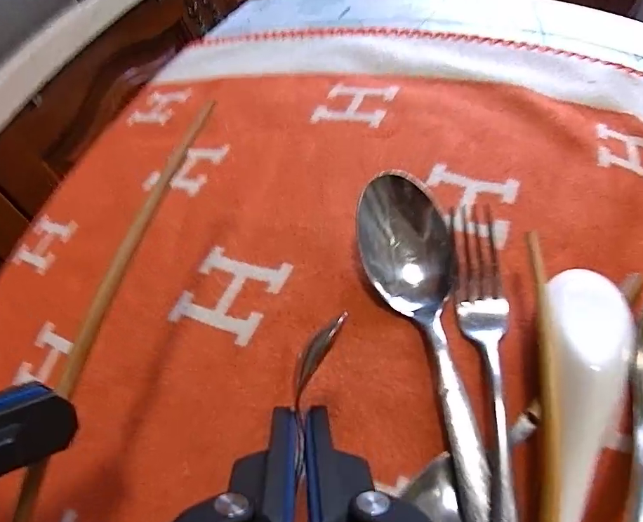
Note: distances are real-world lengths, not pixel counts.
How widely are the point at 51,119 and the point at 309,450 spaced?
0.442 metres

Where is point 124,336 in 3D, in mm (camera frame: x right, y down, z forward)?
(-100, 37, 199)

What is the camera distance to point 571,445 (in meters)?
0.113

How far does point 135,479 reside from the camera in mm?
153

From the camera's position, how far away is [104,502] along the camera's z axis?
0.148 meters

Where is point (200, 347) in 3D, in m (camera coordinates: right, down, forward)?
(-0.054, 0.039, 0.185)

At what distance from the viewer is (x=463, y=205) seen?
0.647ft

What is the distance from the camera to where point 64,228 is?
10.62 inches

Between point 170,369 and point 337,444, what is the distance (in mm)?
84

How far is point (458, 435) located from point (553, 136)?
0.175m

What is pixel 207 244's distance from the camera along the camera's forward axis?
0.725 feet

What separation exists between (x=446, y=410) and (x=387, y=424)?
0.89 inches

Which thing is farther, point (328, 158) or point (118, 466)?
point (328, 158)

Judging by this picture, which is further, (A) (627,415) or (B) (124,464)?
(B) (124,464)

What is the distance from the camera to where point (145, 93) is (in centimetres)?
36.0

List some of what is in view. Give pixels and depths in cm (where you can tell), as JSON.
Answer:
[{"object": "small metal spoon", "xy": [321, 347]}, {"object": "large spoon", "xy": [405, 245], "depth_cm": 17.5}, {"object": "fork", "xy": [484, 302], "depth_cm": 16.6}, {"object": "white ceramic spoon", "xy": [587, 358], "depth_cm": 12.2}]

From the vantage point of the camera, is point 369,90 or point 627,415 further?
point 369,90

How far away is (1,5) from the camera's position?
0.999 ft
